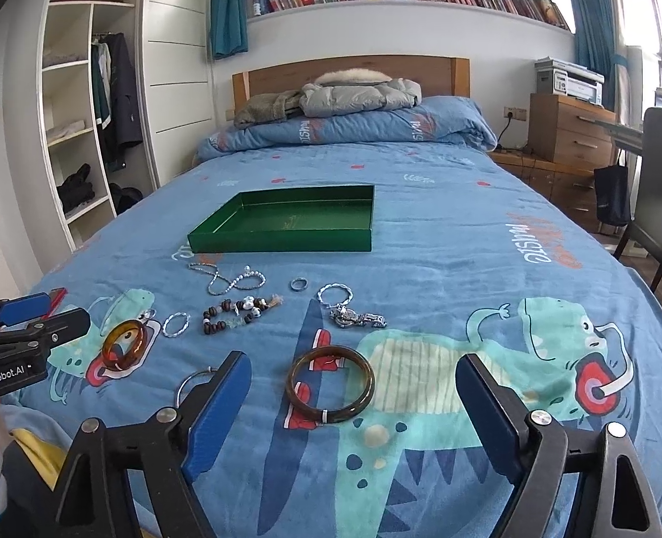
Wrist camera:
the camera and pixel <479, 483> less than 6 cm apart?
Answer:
no
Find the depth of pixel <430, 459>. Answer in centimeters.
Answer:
Roughly 17.2 cm.
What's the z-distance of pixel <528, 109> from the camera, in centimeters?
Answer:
Estimated at 144.7 cm.
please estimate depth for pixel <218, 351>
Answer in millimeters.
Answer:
Depth: 282 mm.
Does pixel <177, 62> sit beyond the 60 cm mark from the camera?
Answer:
yes
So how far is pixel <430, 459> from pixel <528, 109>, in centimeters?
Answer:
Just about 215.5 cm.
